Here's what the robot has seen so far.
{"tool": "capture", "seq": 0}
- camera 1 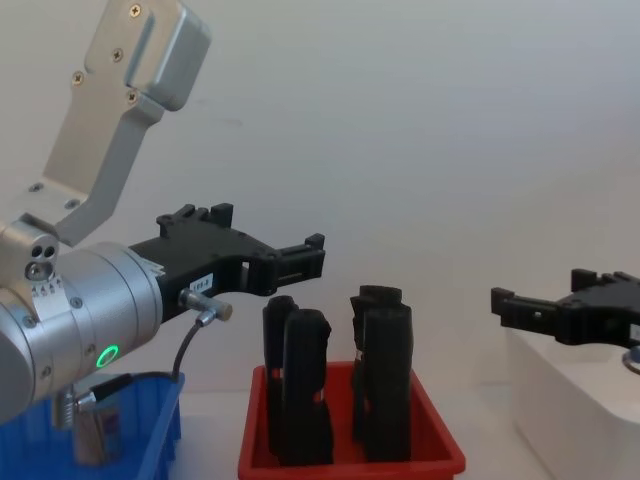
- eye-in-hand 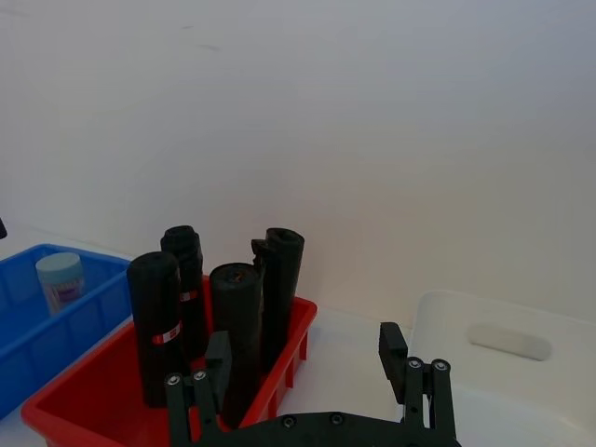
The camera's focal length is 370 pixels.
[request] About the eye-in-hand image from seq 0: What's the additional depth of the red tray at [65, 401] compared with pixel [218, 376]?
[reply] 0.167 m
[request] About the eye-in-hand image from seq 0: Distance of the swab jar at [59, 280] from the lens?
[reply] 0.463 m
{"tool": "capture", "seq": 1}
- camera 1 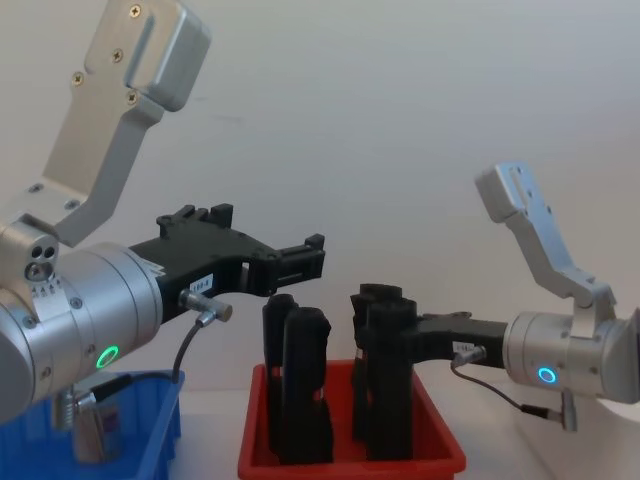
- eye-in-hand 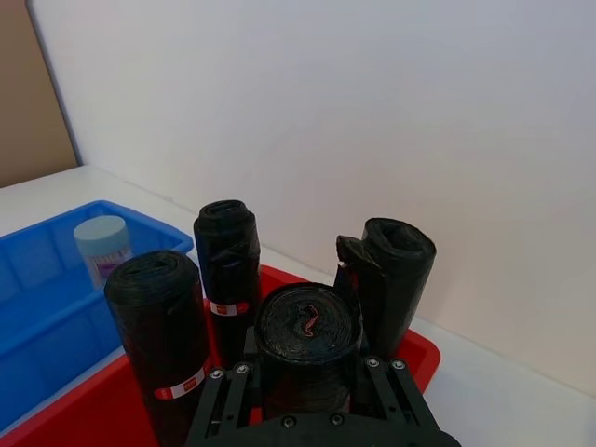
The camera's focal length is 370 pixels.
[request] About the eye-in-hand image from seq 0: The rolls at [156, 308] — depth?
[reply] 0.324 m
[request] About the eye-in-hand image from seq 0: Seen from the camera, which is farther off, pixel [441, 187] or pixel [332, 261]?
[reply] pixel [332, 261]
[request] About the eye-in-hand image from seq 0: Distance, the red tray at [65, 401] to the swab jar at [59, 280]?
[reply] 0.195 m
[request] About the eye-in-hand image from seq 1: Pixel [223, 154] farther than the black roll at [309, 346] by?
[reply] 0.345 m
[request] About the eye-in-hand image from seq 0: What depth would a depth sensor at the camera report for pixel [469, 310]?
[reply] 0.380 m
